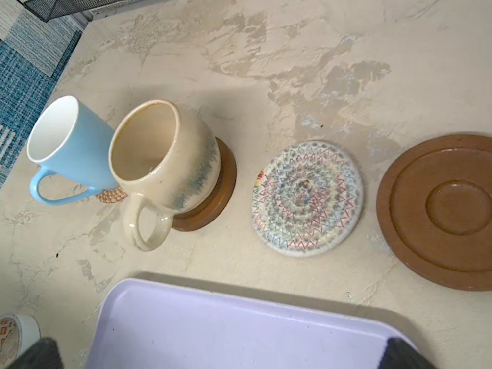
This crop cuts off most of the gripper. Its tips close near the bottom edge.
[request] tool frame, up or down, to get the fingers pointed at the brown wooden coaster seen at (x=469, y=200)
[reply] down
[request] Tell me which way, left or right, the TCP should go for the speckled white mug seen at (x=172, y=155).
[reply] left
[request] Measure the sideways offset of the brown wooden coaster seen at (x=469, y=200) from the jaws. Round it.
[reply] right: 18 centimeters
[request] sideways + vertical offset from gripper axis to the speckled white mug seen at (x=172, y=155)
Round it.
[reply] left: 4 centimeters, down: 3 centimeters
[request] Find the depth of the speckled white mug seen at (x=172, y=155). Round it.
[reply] 29 centimeters
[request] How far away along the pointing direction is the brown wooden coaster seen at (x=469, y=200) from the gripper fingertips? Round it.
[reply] 15 centimeters
